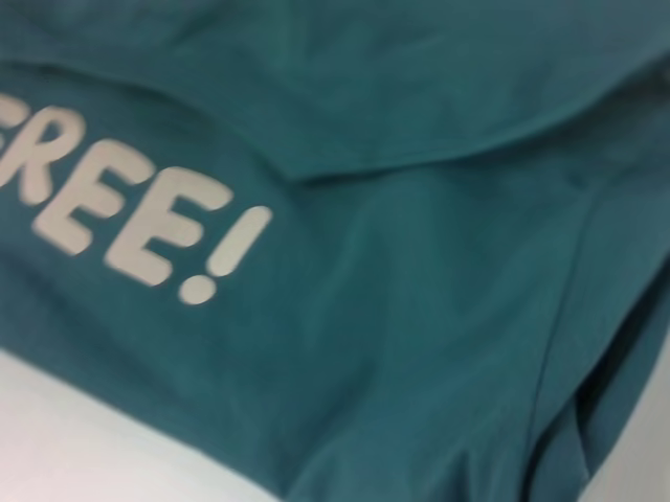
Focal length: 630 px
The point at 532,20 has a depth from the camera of 28.7 cm.
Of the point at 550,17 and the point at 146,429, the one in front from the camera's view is the point at 146,429.
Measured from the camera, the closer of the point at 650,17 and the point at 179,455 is the point at 179,455.
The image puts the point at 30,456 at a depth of 24.6 cm.
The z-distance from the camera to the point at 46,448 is 24.6 cm.
